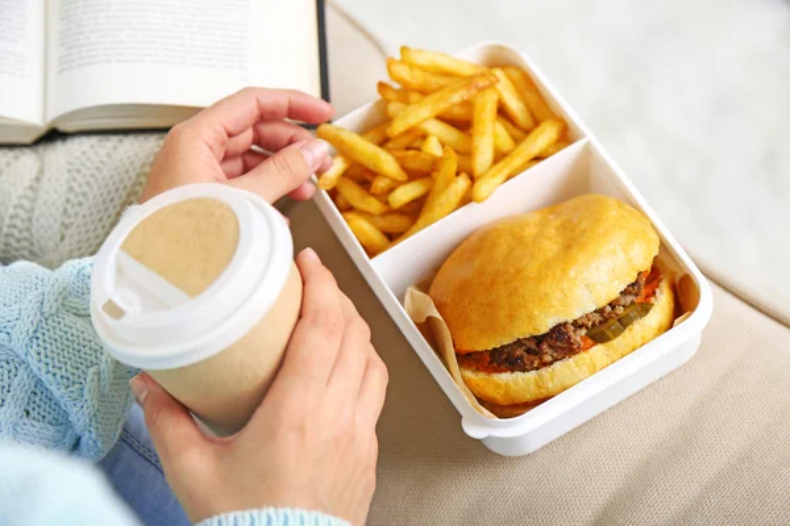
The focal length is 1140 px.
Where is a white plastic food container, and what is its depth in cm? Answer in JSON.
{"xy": [502, 204], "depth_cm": 63.2}
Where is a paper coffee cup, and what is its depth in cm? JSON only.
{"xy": [199, 297], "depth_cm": 41.6}
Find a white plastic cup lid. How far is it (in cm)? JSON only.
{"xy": [170, 309], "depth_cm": 41.7}
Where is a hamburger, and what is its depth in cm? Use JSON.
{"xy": [551, 297], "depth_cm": 55.5}
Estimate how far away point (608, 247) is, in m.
0.563
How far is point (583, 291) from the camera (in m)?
0.555
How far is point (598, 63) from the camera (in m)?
0.798
